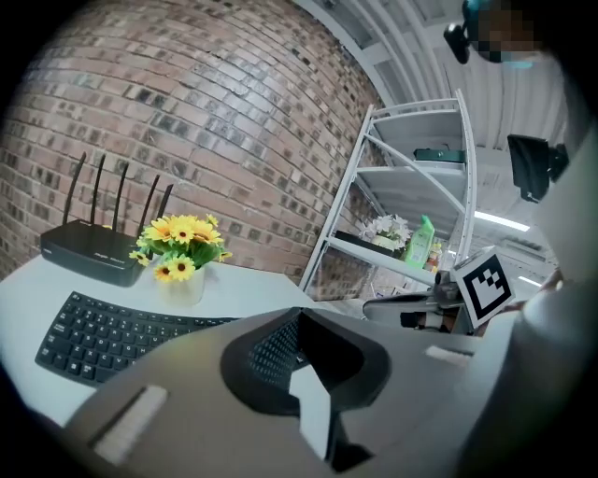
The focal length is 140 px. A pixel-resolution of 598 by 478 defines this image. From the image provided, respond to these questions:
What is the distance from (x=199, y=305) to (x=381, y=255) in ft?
1.947

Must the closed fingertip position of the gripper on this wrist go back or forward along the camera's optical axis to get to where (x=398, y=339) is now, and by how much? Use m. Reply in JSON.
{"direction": "back", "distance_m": 0.064}

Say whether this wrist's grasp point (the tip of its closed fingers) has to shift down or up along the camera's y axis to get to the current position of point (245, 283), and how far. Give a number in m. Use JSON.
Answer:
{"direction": "down", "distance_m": 0.095}

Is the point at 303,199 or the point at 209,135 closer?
the point at 209,135

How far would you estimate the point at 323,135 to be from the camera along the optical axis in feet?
1.992

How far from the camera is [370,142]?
33.05 inches

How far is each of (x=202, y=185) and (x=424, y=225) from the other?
2.788ft

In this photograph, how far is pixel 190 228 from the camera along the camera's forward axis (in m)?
0.208

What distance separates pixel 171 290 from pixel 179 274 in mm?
84

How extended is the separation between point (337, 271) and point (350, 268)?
0.572 feet

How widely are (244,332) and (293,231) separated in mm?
604

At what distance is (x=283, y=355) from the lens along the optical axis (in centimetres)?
7.2

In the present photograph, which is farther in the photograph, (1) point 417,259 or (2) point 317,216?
(2) point 317,216

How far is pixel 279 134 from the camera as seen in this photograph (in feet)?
1.615

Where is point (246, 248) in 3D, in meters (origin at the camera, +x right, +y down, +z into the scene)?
(-0.207, 0.042, 0.545)

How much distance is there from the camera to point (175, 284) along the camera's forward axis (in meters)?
0.204

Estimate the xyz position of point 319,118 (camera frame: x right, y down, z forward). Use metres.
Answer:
(0.104, -0.592, 0.564)

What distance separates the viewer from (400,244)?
55.5 centimetres

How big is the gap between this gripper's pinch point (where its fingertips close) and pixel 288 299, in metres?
0.382

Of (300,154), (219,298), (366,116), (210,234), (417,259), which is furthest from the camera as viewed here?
(366,116)

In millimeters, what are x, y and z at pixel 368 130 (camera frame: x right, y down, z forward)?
(442, -678, 699)

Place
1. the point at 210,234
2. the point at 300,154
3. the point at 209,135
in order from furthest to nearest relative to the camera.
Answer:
the point at 300,154 → the point at 209,135 → the point at 210,234

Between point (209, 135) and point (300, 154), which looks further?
point (300, 154)

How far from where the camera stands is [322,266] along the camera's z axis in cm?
85.2

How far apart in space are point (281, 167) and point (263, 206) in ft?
0.591

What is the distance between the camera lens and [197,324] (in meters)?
0.171

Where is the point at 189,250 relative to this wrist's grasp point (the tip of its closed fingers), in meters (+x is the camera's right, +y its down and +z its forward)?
(-0.216, -0.030, 0.120)
